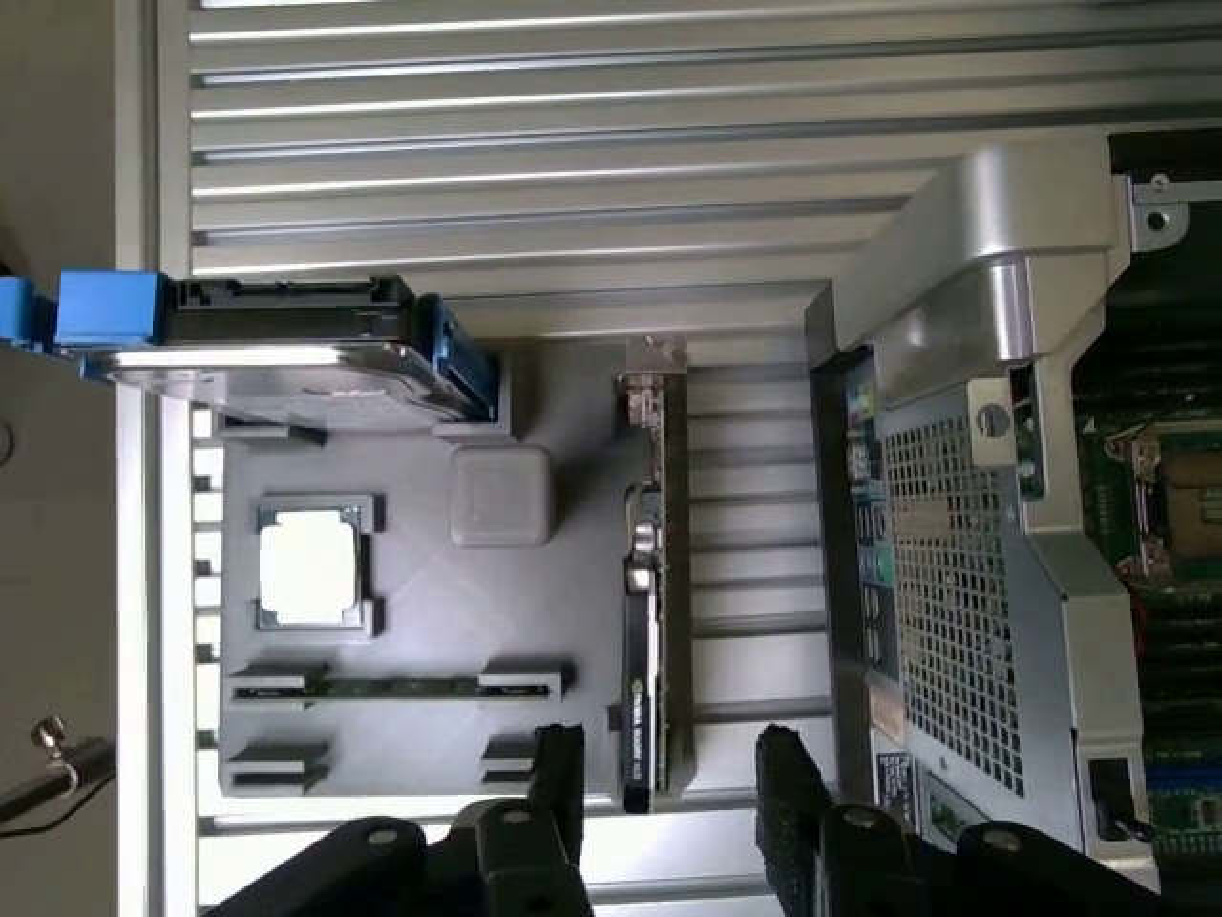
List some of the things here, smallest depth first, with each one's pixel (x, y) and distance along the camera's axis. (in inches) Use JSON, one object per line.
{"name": "hard drive", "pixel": [377, 354], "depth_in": 8.2}
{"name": "CPU processor", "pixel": [314, 560], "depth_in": 13.0}
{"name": "green circuit board", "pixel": [1152, 484], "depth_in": 13.2}
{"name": "gray plastic tray", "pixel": [449, 610], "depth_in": 13.6}

